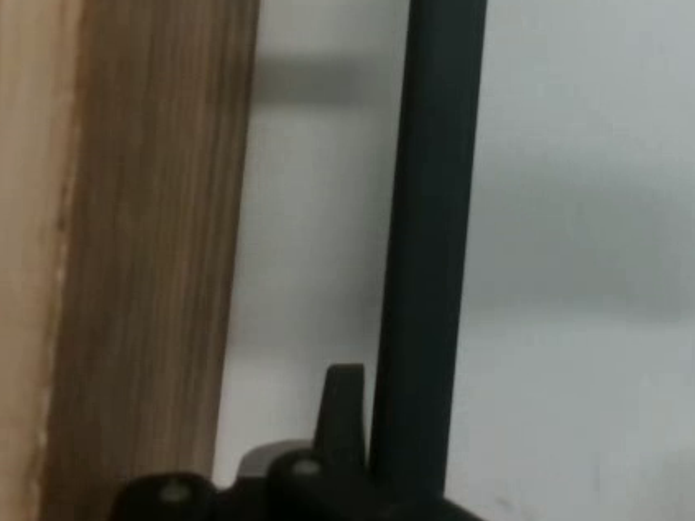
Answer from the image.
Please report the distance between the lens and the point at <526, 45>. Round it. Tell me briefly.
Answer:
Close to 10 inches.
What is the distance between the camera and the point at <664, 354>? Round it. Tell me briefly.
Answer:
Estimated at 10 inches.
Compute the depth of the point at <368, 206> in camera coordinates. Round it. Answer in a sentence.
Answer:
The camera is 10 inches from the point at <368, 206>.
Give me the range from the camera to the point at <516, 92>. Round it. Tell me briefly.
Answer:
10 inches from the camera.
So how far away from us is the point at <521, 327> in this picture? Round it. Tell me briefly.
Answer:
Approximately 10 inches.
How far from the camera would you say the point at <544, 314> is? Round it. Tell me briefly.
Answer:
10 inches, roughly.
